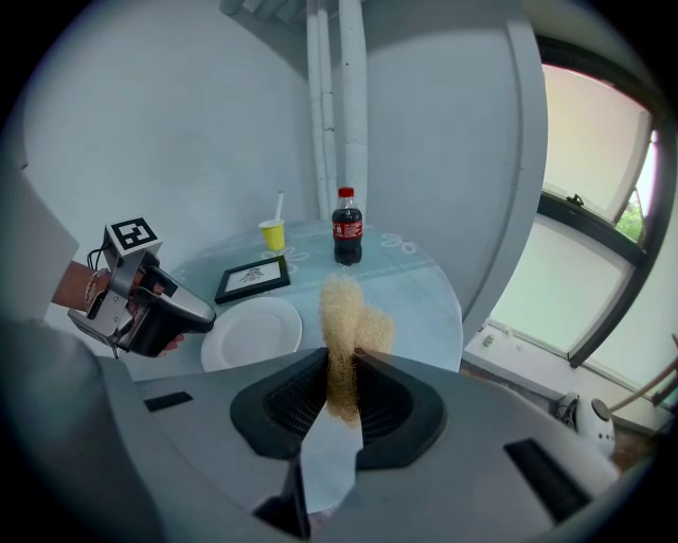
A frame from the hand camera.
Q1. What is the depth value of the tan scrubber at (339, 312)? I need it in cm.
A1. 11.1 cm.

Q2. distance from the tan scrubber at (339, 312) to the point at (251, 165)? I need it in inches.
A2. 35.4 in.

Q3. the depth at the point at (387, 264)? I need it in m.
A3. 0.350 m.

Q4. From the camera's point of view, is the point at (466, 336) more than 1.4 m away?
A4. No.

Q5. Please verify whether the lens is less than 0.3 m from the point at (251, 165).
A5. No.

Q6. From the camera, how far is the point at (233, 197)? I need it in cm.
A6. 65.9 cm.

